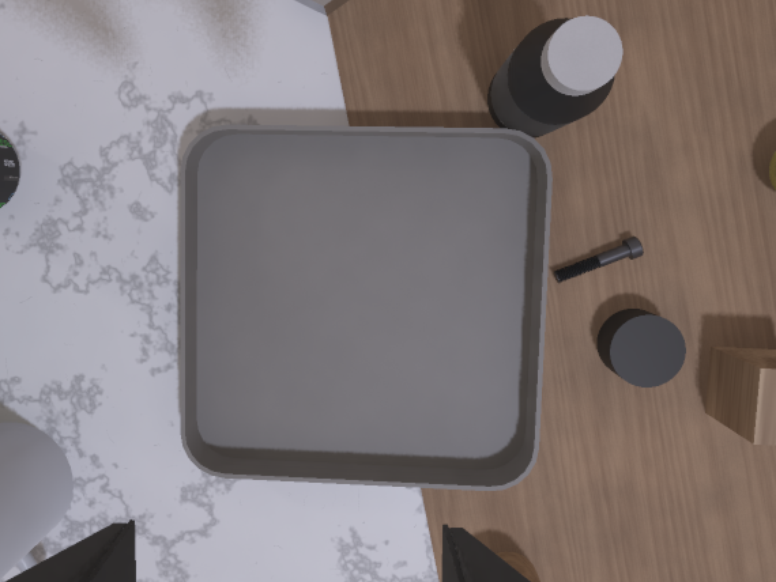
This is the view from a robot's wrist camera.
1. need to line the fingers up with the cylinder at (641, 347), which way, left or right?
right
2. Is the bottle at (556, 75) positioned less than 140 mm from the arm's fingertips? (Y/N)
N.
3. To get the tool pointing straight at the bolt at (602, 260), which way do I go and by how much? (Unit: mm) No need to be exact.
right: 151; up: 28
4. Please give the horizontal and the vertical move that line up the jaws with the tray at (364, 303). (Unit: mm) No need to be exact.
right: 16; up: 1
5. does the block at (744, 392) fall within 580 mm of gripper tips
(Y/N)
Y.
